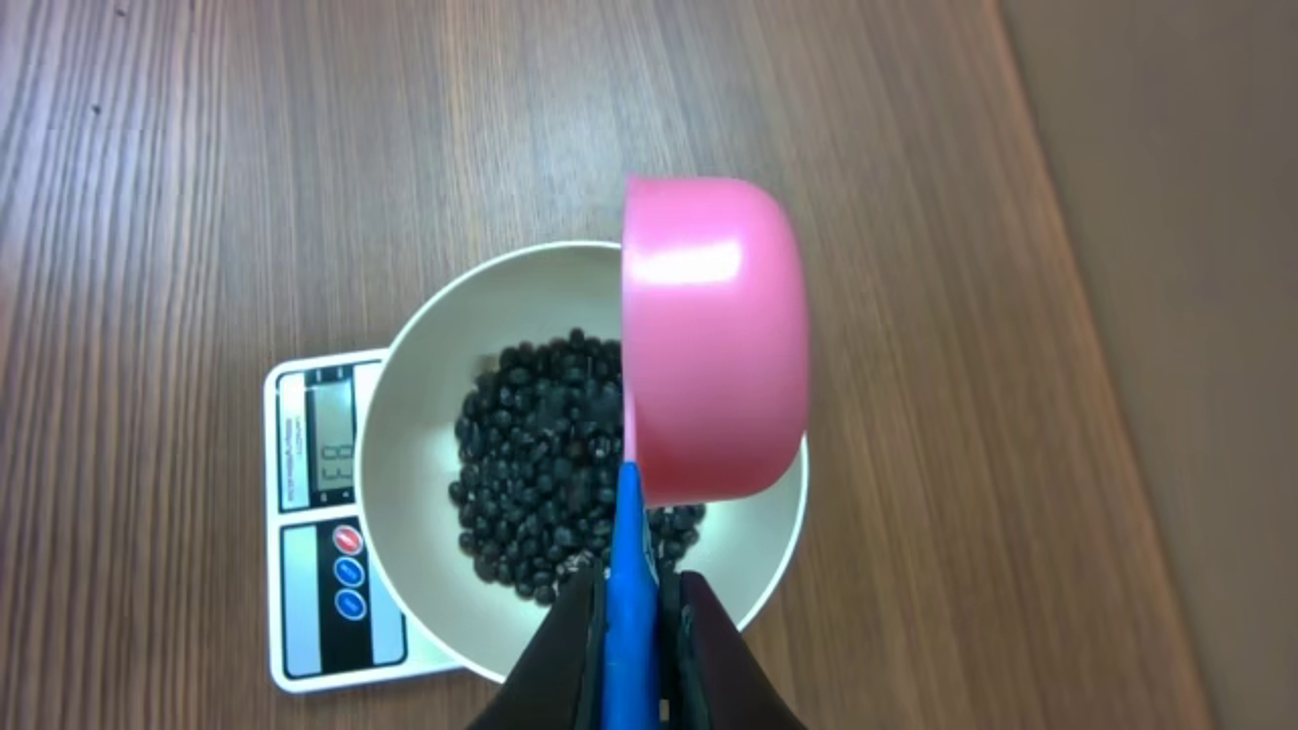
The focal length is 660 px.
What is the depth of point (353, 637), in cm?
29.3
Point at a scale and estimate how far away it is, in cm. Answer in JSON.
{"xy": [345, 639], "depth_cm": 29.3}
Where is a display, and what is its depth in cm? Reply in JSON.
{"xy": [335, 434], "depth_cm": 31.4}
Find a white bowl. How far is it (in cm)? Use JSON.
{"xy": [542, 290], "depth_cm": 28.1}
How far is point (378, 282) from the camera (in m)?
0.353
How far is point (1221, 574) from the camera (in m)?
0.348
